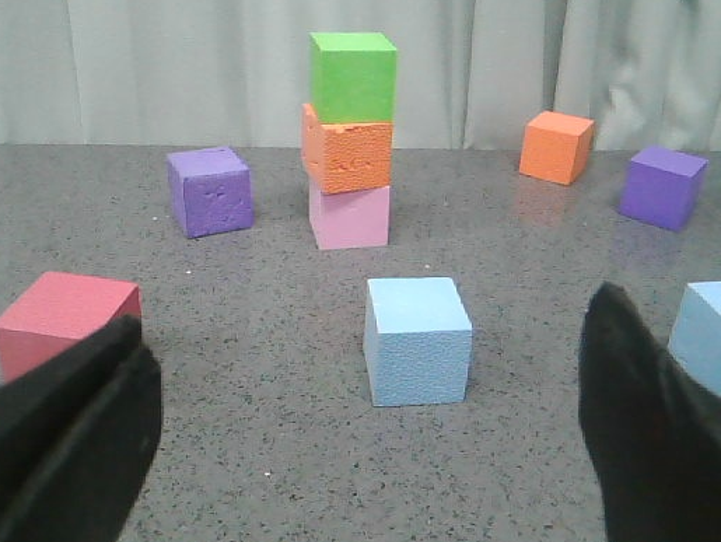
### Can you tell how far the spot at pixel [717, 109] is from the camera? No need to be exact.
The depth is 85 centimeters.

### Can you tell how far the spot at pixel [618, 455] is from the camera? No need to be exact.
The depth is 10 centimeters.

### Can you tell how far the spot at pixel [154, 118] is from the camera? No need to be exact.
The depth is 79 centimeters.

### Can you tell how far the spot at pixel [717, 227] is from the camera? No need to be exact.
The depth is 68 centimeters.

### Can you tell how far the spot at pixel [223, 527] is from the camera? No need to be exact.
The depth is 37 centimeters.

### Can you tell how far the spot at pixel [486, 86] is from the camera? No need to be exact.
The depth is 79 centimeters.

